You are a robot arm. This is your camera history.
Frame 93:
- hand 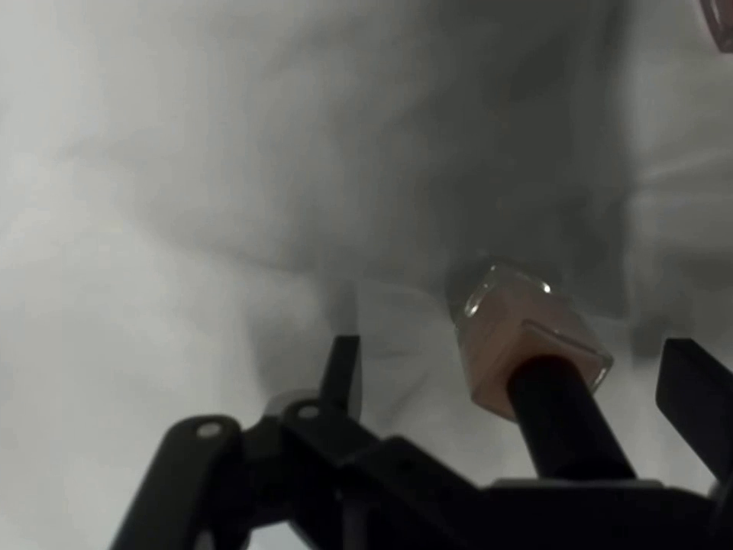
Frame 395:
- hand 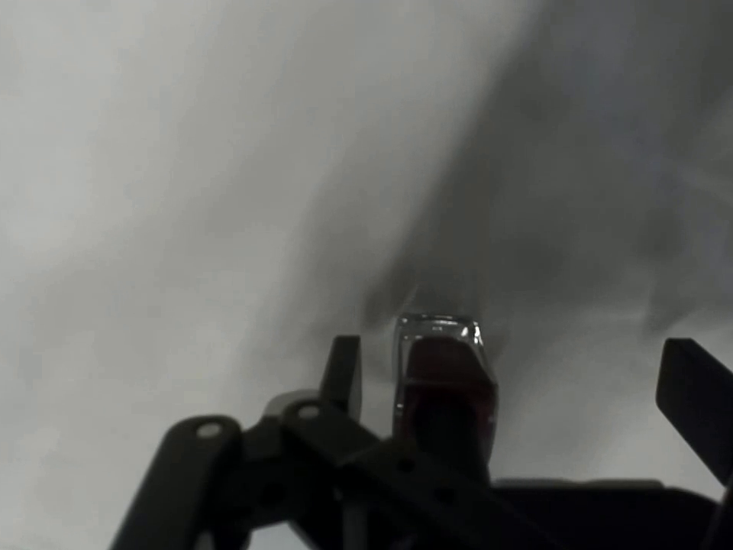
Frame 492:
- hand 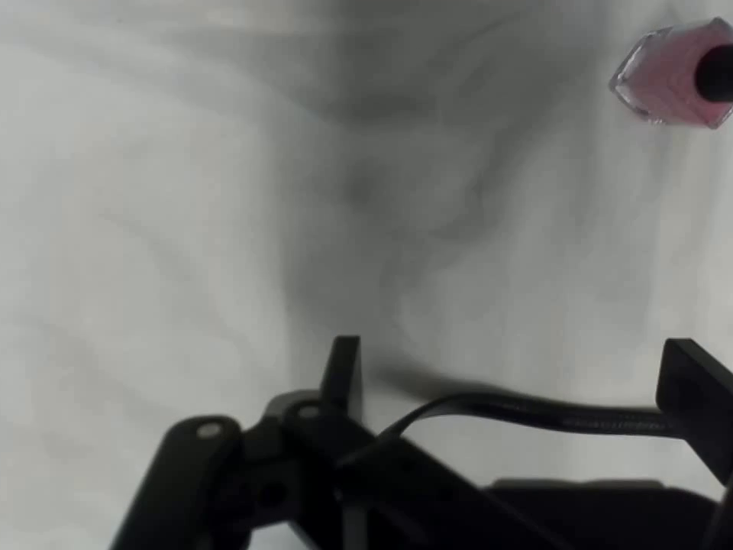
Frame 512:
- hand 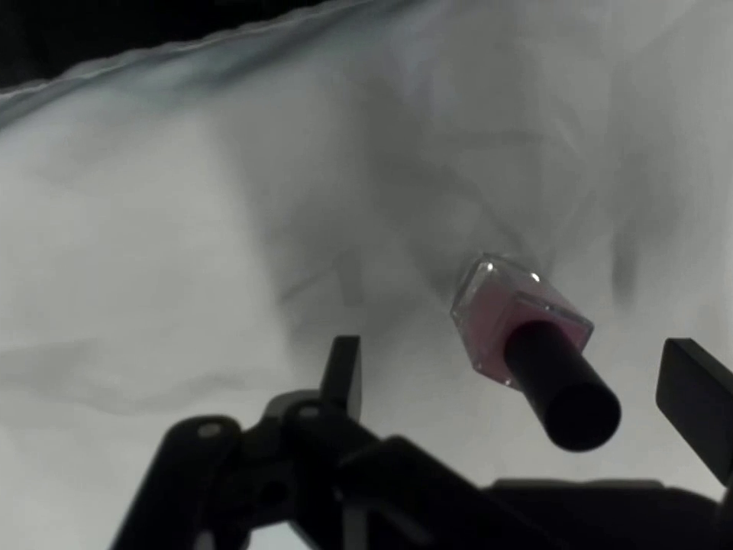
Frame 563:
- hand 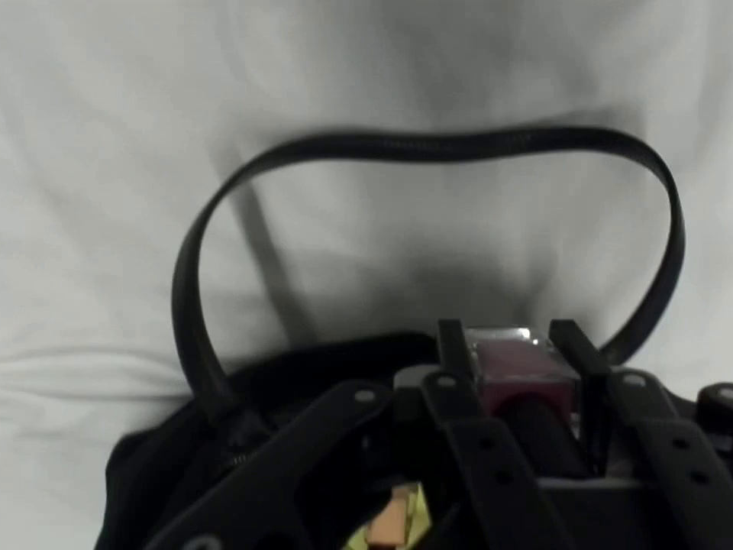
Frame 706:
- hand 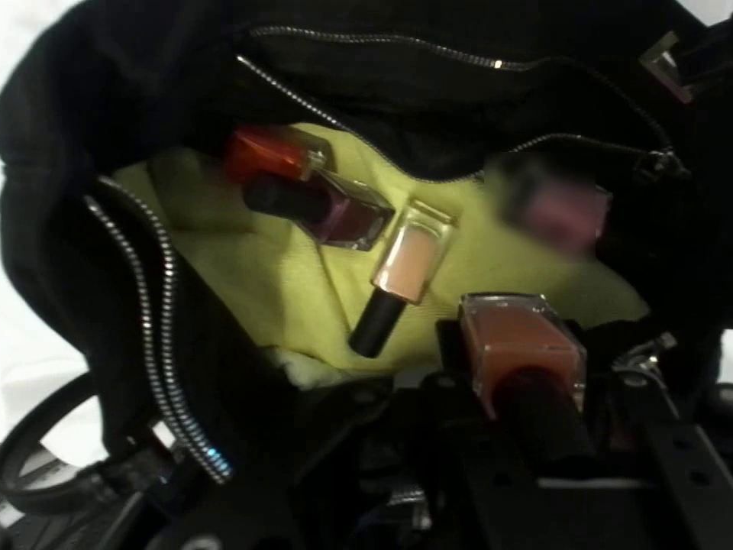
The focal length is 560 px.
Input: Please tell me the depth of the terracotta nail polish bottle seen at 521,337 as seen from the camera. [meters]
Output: ~0.138 meters.
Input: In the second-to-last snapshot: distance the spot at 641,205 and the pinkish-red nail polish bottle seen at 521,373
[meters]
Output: ~0.199 meters.
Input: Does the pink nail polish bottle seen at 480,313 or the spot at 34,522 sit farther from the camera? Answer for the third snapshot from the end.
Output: The spot at 34,522.
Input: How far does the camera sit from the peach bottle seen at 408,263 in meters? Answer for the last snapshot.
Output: ~0.261 meters.
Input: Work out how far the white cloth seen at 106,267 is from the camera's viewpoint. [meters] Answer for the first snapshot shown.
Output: ~0.171 meters.
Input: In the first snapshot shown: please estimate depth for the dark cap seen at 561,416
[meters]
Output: ~0.118 meters.
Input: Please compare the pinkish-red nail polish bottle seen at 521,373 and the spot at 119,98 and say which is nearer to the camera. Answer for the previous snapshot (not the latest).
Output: The pinkish-red nail polish bottle seen at 521,373.
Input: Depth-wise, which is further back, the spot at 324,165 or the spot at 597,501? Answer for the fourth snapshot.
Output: The spot at 324,165.
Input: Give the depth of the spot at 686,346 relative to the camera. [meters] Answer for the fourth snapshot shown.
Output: ~0.143 meters.
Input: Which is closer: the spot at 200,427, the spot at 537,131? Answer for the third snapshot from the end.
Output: The spot at 200,427.
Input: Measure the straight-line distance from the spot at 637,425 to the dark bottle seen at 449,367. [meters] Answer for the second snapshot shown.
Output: ~0.087 meters.
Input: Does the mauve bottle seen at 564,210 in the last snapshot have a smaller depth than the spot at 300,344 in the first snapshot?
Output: Nope.
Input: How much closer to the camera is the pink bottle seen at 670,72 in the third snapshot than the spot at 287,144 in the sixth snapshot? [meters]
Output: 0.079 meters.
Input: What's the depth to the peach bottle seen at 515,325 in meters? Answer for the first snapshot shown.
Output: ~0.138 meters.
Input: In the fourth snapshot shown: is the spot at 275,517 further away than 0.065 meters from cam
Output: Yep.
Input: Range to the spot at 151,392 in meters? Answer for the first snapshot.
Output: ~0.188 meters.
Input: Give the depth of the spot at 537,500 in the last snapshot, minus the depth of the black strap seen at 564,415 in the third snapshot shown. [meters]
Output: -0.182 meters.
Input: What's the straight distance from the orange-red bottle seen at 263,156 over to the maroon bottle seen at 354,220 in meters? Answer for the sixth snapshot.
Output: ~0.051 meters.
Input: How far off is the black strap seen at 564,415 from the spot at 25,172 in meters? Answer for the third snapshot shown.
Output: ~0.250 meters.
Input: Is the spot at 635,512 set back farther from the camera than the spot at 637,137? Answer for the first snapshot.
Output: Nope.
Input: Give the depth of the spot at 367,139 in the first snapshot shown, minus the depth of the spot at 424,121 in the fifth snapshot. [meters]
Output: -0.121 meters.
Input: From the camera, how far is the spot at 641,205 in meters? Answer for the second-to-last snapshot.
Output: ~0.295 meters.
